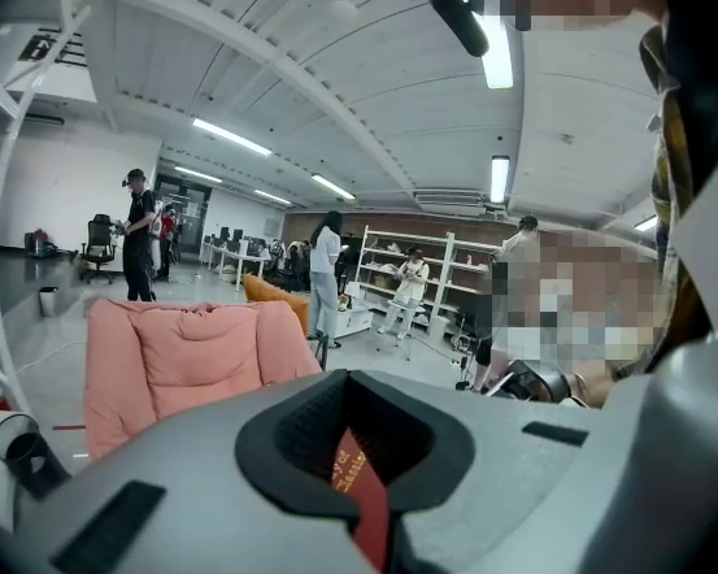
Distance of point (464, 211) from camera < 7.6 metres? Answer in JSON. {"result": true}
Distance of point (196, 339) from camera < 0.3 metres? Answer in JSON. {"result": false}
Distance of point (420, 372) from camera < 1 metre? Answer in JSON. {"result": false}
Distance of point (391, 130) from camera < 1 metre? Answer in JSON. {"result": false}
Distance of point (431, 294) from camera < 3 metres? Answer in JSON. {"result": false}
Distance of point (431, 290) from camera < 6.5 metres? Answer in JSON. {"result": true}
